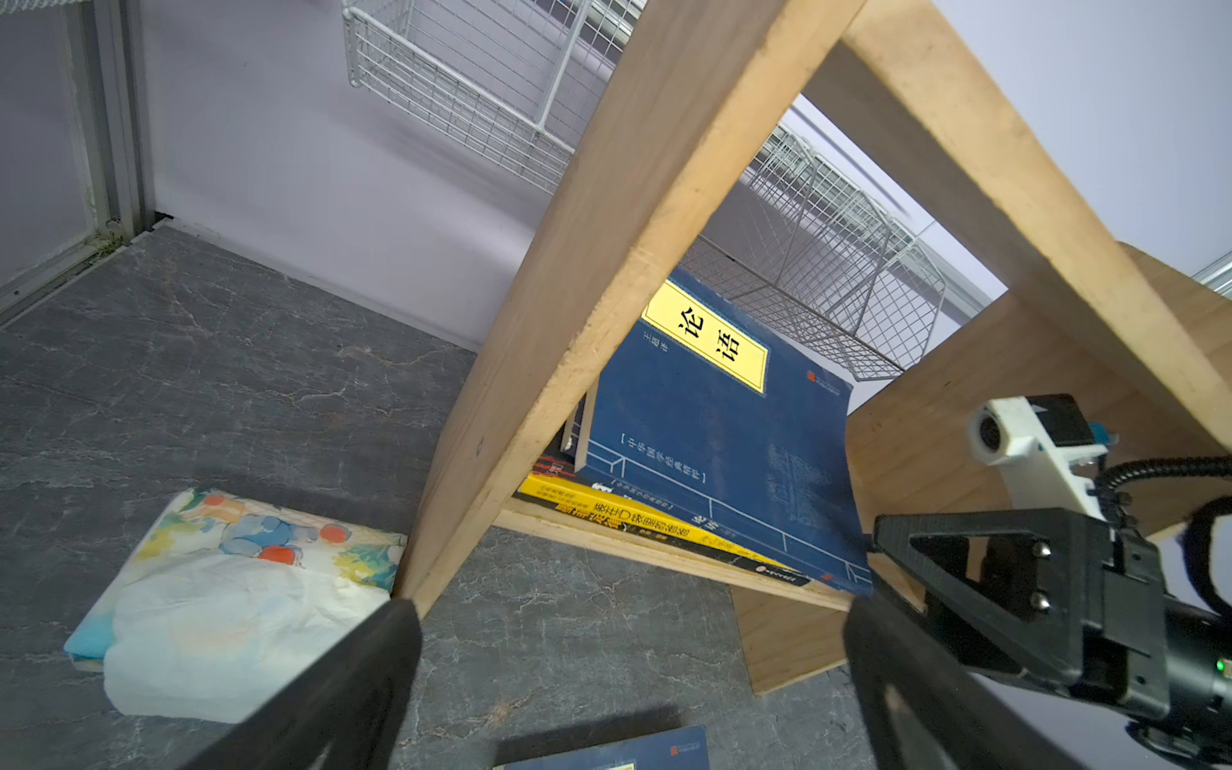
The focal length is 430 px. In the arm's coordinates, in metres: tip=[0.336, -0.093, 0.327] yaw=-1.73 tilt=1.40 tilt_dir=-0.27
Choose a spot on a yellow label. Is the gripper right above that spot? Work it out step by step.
Yellow label: pixel (674, 311)
Going straight down, the gripper lands: below the picture
Offset right in the picture ~ 0.040 m
Offset up in the picture ~ 0.172 m
Picture right, in the arm's axes = (cos(yaw), sin(yaw)) = (cos(-1.73), sin(-1.73)) = (-0.159, -0.987)
Picture up, in the arm's axes = (-sin(yaw), cos(yaw)) = (0.987, -0.159)
Move = offset right * picture right + offset up * picture up = 0.040 * (-0.159, -0.987) + 0.172 * (0.987, -0.159) = (0.163, -0.067) m
Target = tip + move = (0.336, -0.093) + (0.163, -0.067) = (0.499, -0.160) m
Distance to move = sqrt(0.163**2 + (-0.067)**2) = 0.176 m
Lined up (within 0.02 m)? 0.176 >= 0.02, so no
